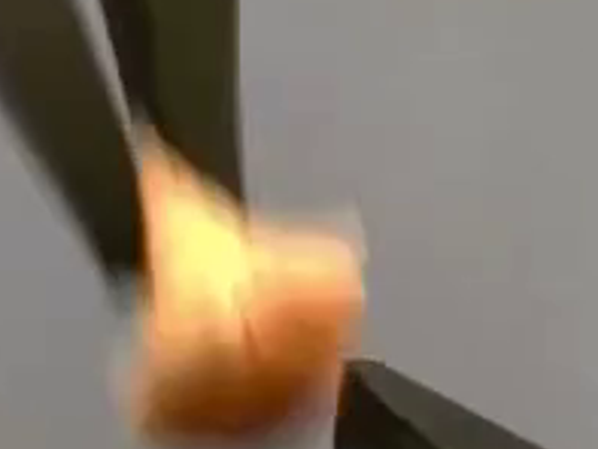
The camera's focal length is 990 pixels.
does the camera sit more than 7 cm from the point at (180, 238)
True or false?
true
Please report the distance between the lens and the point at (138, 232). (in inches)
Maybe 3.9 in.
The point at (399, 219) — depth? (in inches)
12.8 in from the camera.
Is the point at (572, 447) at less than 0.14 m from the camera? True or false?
false
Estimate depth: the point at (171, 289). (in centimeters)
Roughly 9.5 cm.
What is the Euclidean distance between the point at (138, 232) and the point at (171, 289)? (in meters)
Somewhere around 0.009 m.
